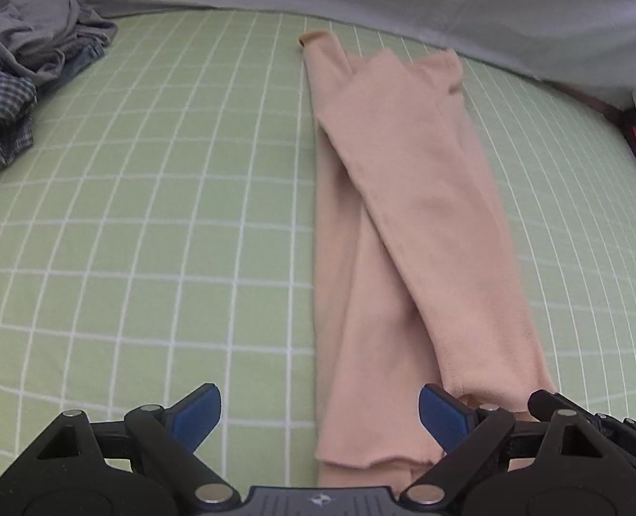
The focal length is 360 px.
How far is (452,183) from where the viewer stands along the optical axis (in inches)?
11.67

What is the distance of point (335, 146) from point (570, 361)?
0.938 feet

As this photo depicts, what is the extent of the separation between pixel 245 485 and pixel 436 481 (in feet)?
0.541

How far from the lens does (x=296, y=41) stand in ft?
1.428

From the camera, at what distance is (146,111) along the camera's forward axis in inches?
12.74

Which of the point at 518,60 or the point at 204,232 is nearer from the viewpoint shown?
the point at 204,232

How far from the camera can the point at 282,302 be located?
0.243m

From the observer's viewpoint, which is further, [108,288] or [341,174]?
[341,174]

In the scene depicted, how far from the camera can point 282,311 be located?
9.44 inches

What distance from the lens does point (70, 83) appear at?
1.130 ft

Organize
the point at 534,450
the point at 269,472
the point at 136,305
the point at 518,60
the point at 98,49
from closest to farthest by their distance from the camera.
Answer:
the point at 534,450 < the point at 269,472 < the point at 136,305 < the point at 98,49 < the point at 518,60

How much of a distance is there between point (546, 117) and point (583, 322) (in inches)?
14.86

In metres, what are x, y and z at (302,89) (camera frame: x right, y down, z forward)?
(-0.018, -0.189, 0.370)

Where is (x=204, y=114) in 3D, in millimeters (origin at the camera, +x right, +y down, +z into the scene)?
(-113, -147, 329)

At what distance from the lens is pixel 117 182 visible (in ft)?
0.897

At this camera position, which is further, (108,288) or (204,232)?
(204,232)

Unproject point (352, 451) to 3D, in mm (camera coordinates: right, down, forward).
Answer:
(19, 105, 175)

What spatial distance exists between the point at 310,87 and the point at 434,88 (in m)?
0.135

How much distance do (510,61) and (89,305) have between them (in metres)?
0.708

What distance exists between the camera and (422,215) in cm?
27.8

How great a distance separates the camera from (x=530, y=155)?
1.308 feet

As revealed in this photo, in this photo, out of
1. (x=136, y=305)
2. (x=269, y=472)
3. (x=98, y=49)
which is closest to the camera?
(x=269, y=472)
